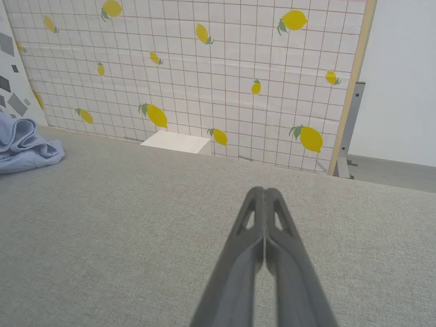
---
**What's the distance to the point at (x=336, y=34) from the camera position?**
71.6 centimeters

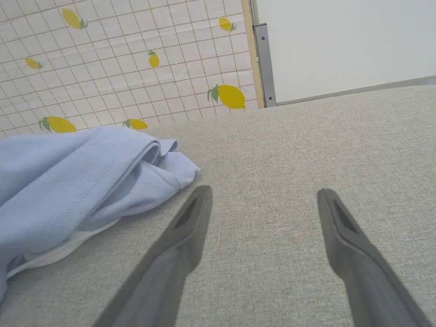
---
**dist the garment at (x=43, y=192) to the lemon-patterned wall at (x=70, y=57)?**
79.5 centimeters

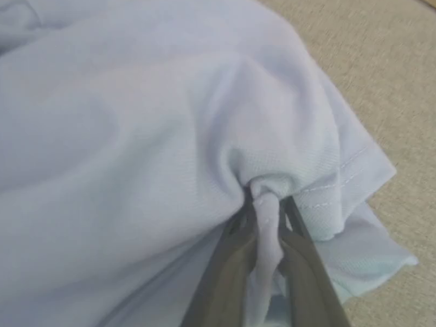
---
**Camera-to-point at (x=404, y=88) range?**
15.0 centimeters

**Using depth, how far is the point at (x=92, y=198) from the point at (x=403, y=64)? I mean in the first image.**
99.3 centimeters

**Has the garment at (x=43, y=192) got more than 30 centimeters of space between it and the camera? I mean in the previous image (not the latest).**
no

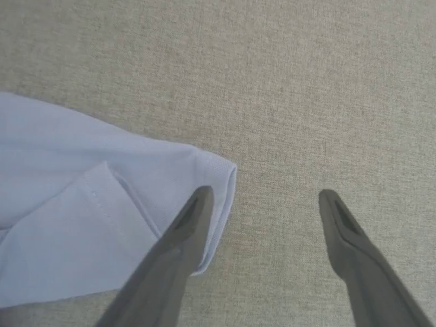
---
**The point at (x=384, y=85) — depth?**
17.8 centimeters

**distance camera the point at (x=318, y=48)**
17.8 centimeters

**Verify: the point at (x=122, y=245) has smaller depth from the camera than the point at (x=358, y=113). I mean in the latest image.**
yes

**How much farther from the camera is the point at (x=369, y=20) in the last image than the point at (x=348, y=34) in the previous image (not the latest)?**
2.8 centimeters

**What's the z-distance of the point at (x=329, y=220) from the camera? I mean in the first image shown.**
32.2 centimeters

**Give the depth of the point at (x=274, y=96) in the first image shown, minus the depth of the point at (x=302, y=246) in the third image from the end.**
69.6 centimeters

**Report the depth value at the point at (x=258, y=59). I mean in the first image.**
83.2 centimeters

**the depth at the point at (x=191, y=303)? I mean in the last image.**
14.5 centimeters

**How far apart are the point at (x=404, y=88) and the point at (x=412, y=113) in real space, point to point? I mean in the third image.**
1.7 centimeters

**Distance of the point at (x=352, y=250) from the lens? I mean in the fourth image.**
7.4 centimeters

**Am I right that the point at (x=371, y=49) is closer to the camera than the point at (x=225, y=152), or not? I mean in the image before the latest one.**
no

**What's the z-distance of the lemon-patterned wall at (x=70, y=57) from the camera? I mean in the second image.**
85.4 centimeters

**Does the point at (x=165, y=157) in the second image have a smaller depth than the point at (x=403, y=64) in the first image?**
yes

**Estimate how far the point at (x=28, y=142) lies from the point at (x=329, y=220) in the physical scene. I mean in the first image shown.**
46.5 centimeters

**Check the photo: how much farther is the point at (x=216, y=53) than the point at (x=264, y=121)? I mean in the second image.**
46.5 centimeters

